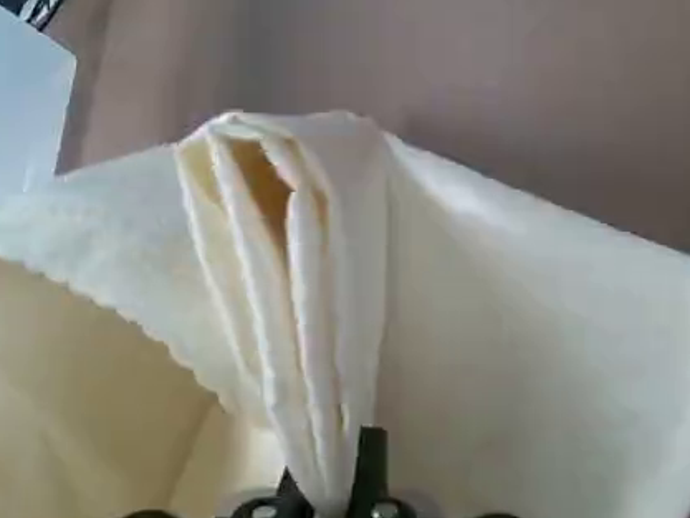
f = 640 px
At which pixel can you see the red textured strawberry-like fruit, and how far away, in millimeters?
I can't spot any red textured strawberry-like fruit.
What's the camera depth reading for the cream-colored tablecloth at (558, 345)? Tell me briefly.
Depth: 197 mm.
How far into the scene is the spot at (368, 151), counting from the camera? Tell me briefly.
Roughly 185 mm.
